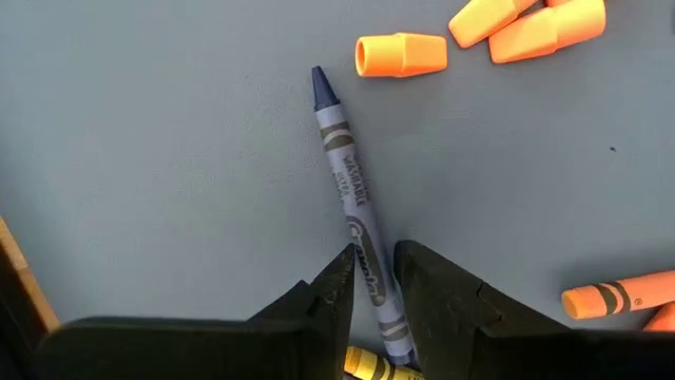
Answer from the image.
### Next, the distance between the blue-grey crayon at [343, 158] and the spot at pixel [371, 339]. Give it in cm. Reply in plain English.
The blue-grey crayon at [343, 158] and the spot at pixel [371, 339] are 5.9 cm apart.

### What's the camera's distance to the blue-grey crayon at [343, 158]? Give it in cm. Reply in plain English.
From where the picture was taken, the blue-grey crayon at [343, 158] is about 9.5 cm away.

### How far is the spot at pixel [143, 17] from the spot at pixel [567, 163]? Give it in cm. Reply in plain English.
Taking depth into account, the spot at pixel [143, 17] and the spot at pixel [567, 163] are 12.7 cm apart.

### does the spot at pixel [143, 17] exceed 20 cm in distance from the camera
No.

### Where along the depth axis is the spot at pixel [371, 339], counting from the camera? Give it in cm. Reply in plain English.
Along the camera's viewing axis, the spot at pixel [371, 339] is 11.0 cm out.

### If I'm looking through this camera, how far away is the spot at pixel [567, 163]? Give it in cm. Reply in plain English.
Seen from the camera, the spot at pixel [567, 163] lies at a depth of 9.4 cm.

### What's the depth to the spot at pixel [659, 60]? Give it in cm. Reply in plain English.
From where the picture was taken, the spot at pixel [659, 60] is about 8.8 cm away.

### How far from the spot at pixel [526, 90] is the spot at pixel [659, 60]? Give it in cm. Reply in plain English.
Measured point to point, the spot at pixel [659, 60] and the spot at pixel [526, 90] are 3.3 cm apart.

